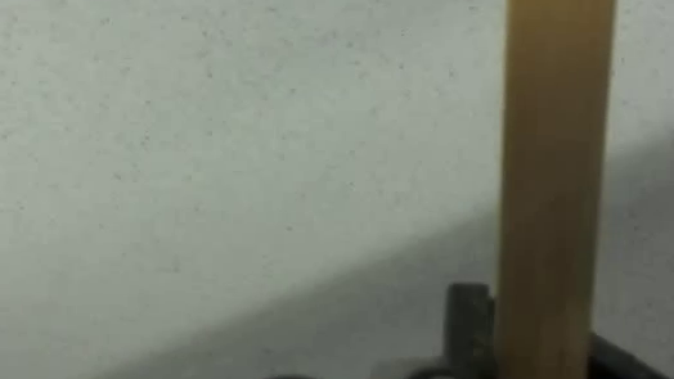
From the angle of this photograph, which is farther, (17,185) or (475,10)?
(17,185)

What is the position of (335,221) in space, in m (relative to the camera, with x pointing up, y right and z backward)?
(-0.017, -0.001, -0.504)

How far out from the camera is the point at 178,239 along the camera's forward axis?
49.8cm

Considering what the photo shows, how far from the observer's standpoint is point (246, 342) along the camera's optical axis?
0.584m

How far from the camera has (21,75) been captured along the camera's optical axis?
38.1 centimetres

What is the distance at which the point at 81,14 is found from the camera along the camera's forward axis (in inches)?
14.16

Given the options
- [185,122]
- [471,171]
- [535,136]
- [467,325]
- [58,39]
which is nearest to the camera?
[535,136]

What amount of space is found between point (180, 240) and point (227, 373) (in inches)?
5.13

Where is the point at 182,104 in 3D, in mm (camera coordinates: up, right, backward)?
(37, -68, -412)

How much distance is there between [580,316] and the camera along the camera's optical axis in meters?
0.132

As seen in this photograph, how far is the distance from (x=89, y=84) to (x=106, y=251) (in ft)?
0.422

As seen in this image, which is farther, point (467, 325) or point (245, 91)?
point (245, 91)

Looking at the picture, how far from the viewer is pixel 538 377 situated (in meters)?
0.136

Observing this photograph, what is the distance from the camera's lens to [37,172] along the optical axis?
17.08 inches

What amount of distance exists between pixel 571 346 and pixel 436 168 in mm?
350

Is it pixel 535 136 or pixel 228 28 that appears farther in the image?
pixel 228 28

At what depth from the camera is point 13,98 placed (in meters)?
0.392

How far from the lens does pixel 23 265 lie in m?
0.493

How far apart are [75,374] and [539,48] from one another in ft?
1.758

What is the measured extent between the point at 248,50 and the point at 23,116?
10.2cm

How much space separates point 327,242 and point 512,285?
0.390 m

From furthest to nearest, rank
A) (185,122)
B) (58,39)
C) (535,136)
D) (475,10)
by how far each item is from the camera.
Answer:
1. (185,122)
2. (475,10)
3. (58,39)
4. (535,136)

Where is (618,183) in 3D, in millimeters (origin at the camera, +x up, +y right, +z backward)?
(3, 151, -512)
